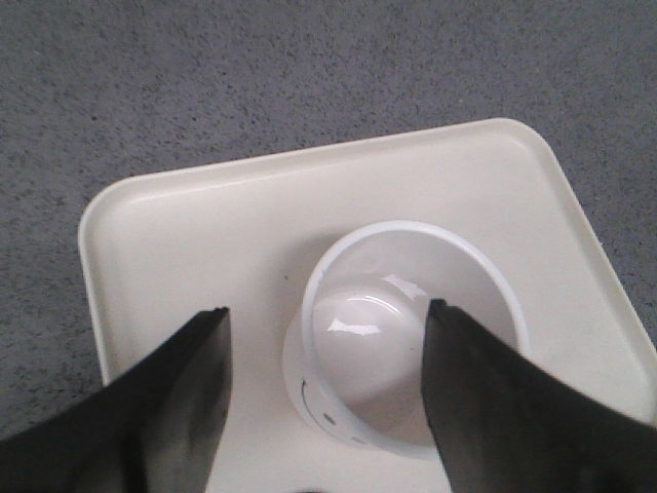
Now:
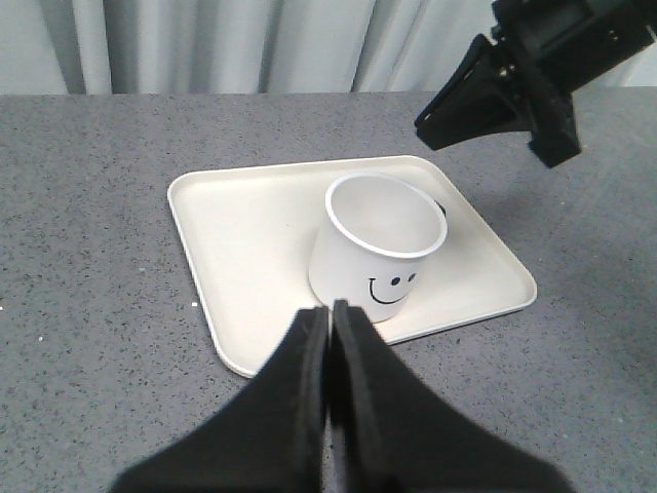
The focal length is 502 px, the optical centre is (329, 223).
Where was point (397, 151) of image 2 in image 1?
[483, 100]
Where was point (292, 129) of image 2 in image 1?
[313, 57]
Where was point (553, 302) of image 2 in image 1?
out of view
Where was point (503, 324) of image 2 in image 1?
hidden
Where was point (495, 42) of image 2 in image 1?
out of view
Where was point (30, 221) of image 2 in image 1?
out of view
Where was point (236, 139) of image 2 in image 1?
[217, 83]
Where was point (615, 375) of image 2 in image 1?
out of view
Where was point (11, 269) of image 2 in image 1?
out of view
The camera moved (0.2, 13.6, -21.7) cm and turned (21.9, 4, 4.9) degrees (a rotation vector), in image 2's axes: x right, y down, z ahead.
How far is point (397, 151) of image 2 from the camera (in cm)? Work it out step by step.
In image 1: (483, 100)
Lens distortion: small
With the camera's turn undone = (483, 100) rotated by (-21.9, -4, -4.9) degrees = (440, 284)
Parallax in y = 284 − 151 = 133 px
Pixels from centre = 284 − 223 = 61 px
Depth = (focal length × move down − pixels from centre × move ahead) ÷ parallax = (502 × 13.6 − 61 × (-21.7)) ÷ 133 = (6827.2 − (-1323.7)) ÷ 133 = 8150.9 ÷ 133 = 61.3 cm
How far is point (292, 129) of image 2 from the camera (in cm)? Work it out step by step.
In image 1: (313, 57)
Lens distortion: small
With the camera's turn undone = (313, 57) rotated by (-21.9, -4, -4.9) degrees = (274, 257)
Parallax in y = 257 − 129 = 128 px
Pixels from centre = 257 − 223 = 34 px
Depth = (focal length × move down − pixels from centre × move ahead) ÷ parallax = (502 × 13.6 − 34 × (-21.7)) ÷ 128 = (6827.2 − (-737.8)) ÷ 128 = 7565 ÷ 128 = 59.1 cm
